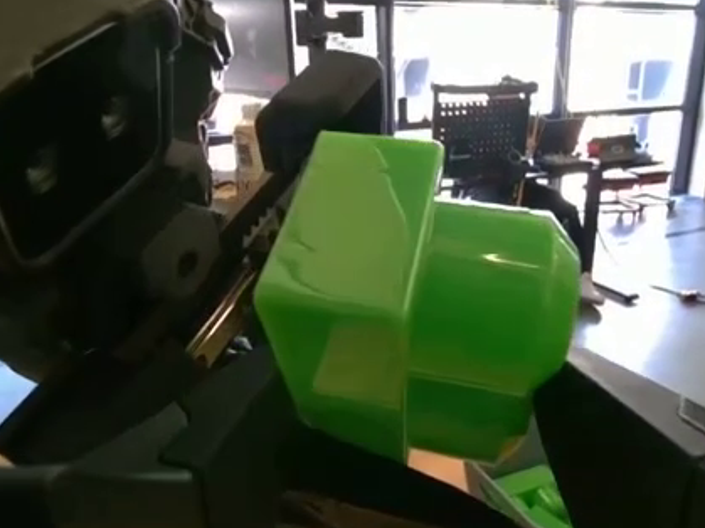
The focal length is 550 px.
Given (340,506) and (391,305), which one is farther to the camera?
(340,506)

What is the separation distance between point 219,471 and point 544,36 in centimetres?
489.0

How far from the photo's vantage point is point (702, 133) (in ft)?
15.904

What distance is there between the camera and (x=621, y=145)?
287.9 centimetres

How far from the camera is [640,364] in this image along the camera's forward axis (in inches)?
95.42

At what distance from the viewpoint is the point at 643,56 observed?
4.662 m

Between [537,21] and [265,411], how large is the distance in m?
4.839

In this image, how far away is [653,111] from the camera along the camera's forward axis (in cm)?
480.0

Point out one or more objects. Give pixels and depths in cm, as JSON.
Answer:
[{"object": "green block", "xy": [404, 320], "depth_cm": 7.5}]

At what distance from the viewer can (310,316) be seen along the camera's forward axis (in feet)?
0.250

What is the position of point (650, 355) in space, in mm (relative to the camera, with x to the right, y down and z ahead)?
(1384, 427, 2486)

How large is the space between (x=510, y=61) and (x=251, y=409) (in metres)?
4.661

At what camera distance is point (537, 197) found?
292.8 cm

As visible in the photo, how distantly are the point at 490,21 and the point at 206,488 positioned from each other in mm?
4577

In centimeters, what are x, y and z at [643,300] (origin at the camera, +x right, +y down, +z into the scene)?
(169.0, 21.1, 310.8)

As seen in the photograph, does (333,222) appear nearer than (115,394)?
Yes

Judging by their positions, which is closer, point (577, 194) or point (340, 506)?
point (340, 506)

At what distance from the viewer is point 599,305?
3.092m
